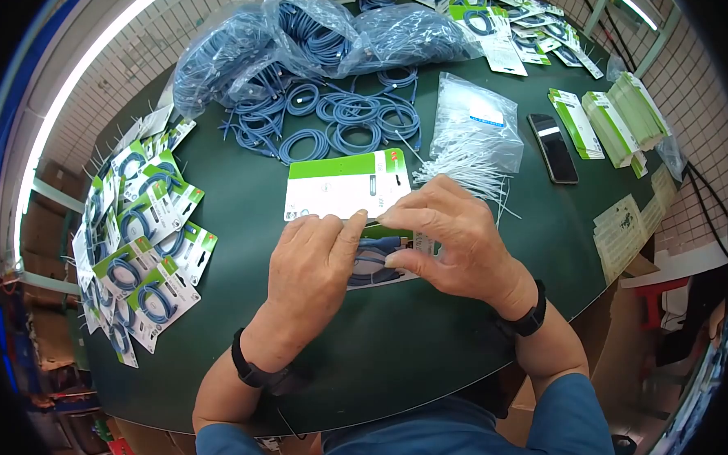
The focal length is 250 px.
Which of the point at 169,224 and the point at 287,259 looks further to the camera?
the point at 169,224

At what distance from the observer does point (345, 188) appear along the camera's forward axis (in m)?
0.363

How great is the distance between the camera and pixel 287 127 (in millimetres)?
445

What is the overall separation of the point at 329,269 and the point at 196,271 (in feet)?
1.022

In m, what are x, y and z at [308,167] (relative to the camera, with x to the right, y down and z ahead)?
(-0.087, -0.095, 0.378)

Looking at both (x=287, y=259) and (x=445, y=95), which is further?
(x=445, y=95)

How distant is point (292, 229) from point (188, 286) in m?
0.286

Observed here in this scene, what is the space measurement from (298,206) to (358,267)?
0.132 m

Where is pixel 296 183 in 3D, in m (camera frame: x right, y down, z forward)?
(-0.105, -0.069, 0.375)

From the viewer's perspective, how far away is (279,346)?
21.9 centimetres

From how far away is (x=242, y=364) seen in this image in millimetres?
222

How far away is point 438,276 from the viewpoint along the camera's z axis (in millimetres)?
219

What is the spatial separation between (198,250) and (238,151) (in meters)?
0.221

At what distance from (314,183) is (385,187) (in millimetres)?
108

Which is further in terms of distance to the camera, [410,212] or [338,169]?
[338,169]

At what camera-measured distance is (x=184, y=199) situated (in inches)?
15.73

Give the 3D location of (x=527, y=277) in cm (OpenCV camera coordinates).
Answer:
(18.2, 5.5, 23.2)

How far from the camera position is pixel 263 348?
0.220 metres

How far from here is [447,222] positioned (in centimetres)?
19.4

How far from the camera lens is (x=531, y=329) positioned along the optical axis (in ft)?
0.741

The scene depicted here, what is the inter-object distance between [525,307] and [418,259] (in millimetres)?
134
